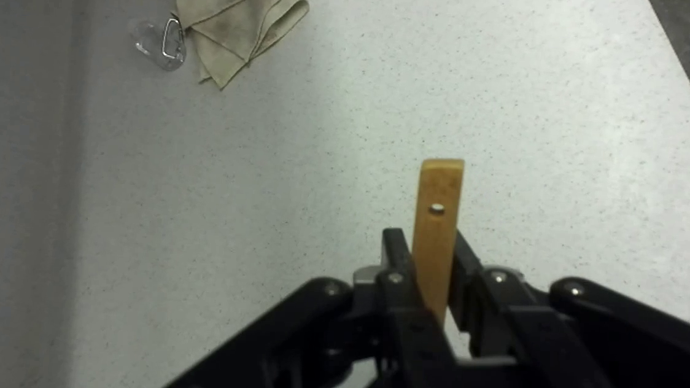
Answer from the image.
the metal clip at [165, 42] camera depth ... 51.3 cm
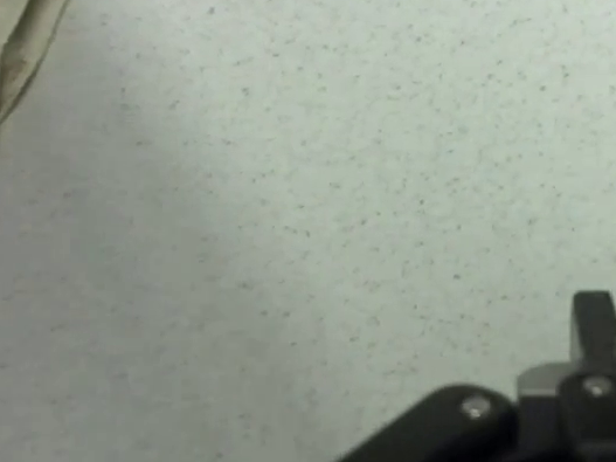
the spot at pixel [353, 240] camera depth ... 35.0 cm
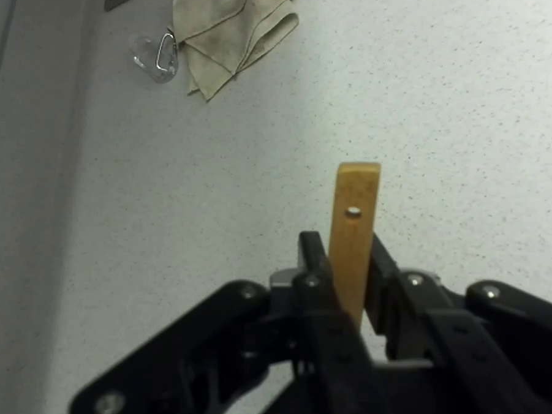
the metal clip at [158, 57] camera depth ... 52.3 cm
